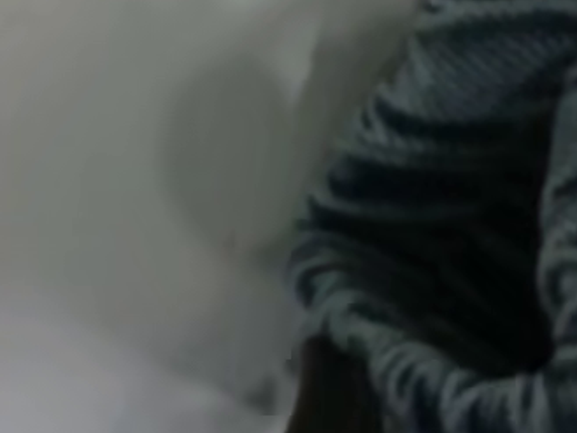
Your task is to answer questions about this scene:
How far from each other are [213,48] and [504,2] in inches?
1.34

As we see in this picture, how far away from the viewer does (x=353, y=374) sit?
0.12 metres

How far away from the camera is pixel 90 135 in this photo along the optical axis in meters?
0.12

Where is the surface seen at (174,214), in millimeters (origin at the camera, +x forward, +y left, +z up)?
(132, 14, 0)

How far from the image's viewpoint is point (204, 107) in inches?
5.09

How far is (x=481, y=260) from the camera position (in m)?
0.13

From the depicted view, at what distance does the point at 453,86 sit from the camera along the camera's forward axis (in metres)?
0.12

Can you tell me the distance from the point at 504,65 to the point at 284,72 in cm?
2.7

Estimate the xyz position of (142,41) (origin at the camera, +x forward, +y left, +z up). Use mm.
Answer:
(124, 17, 20)

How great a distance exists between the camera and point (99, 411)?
5.33 inches

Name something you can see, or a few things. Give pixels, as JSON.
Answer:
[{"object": "waistband", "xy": [551, 267]}]

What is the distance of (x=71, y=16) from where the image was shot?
120 millimetres

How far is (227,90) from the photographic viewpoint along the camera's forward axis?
0.13 m

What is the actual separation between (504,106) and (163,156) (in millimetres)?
40
